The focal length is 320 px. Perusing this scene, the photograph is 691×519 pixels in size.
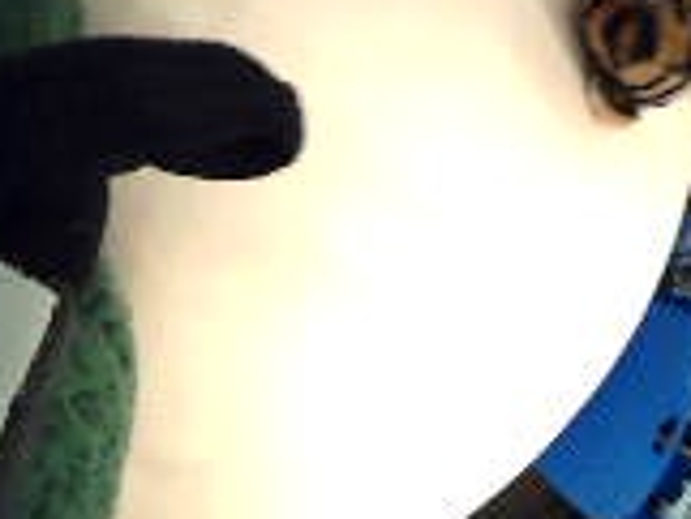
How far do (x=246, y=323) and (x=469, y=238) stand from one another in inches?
3.41

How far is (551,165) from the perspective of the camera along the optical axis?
5.40 inches

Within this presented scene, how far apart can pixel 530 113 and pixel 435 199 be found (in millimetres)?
68

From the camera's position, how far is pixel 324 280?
9.9 centimetres

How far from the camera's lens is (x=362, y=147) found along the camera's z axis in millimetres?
99

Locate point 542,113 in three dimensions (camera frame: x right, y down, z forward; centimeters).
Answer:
(8.7, -7.2, 13.0)

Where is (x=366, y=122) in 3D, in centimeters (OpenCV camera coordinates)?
(0.6, -4.2, 9.8)

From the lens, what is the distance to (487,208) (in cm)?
12.3

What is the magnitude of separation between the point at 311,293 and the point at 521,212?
0.324 feet

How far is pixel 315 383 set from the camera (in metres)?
0.102

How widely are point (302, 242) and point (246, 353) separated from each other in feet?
0.120

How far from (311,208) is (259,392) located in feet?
0.191

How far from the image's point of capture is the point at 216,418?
8.9 cm

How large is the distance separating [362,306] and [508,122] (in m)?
0.097

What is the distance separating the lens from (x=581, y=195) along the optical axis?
151mm

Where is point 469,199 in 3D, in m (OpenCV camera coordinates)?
(0.046, -0.024, 0.119)

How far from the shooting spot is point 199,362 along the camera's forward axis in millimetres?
87

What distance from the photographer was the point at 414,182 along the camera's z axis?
0.108m

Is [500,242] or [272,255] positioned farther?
[500,242]
